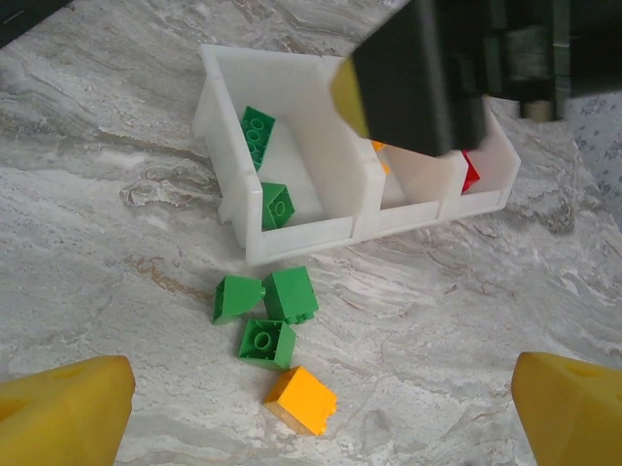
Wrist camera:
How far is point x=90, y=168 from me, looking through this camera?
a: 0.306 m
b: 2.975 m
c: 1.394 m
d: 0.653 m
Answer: a
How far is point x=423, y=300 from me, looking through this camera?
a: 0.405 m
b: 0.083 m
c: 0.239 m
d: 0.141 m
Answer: a
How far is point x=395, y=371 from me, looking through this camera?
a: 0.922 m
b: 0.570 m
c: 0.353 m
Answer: c
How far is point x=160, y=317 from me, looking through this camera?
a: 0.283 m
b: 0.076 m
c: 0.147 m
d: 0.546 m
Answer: a
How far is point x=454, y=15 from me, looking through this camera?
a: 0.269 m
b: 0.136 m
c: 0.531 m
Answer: b
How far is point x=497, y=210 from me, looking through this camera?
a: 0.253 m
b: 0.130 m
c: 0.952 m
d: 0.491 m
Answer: d
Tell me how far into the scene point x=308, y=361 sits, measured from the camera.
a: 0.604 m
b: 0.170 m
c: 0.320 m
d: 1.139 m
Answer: c
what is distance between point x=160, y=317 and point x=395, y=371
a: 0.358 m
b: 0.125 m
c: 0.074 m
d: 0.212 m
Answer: d
